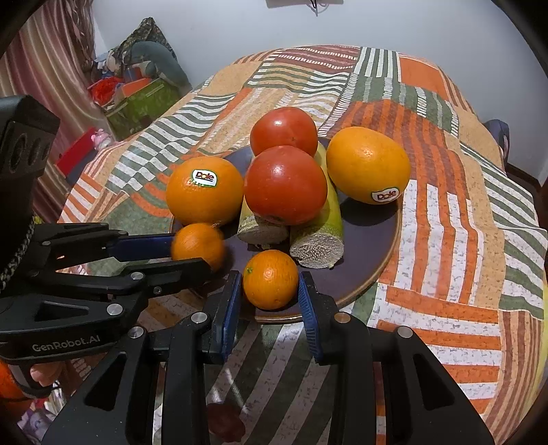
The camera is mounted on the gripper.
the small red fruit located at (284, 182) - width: 1.8 inches
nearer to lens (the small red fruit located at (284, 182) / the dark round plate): the small red fruit
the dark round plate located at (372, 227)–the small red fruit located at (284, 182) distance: 3.1 inches
